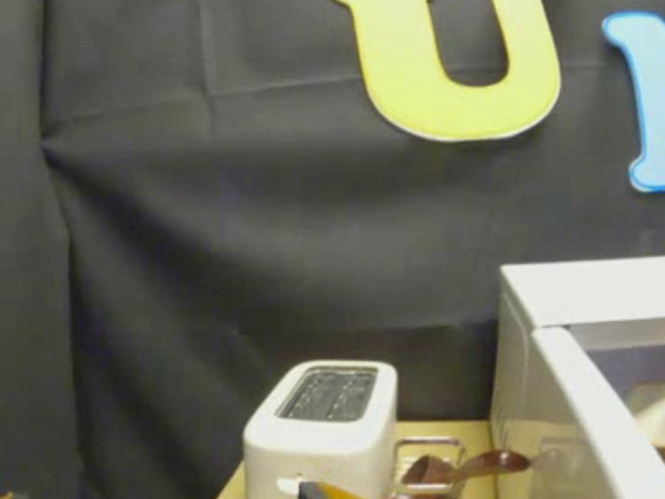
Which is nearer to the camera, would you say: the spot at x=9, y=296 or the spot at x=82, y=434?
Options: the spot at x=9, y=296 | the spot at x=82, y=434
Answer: the spot at x=9, y=296
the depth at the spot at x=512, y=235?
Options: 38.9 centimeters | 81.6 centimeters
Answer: 81.6 centimeters
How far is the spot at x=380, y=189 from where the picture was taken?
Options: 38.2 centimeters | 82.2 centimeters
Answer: 82.2 centimeters
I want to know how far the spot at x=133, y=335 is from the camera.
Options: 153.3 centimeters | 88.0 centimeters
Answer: 88.0 centimeters
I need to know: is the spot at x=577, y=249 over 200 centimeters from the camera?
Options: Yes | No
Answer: No
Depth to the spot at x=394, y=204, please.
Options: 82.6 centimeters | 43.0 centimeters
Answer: 82.6 centimeters
